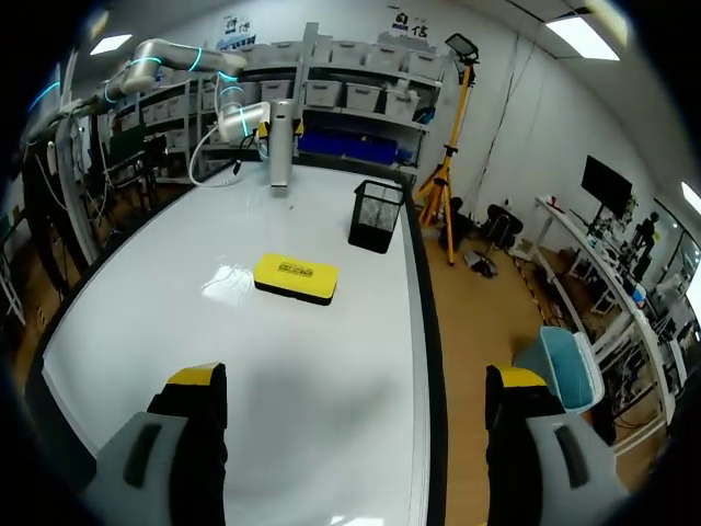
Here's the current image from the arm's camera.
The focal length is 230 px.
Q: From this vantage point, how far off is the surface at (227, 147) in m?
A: I'd estimate 1.82m.
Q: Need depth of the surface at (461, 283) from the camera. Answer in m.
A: Around 1.67m.
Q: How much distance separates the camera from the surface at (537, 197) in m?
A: Its depth is about 1.71m.
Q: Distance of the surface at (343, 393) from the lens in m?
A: The camera is 0.21m from the surface at (343, 393).
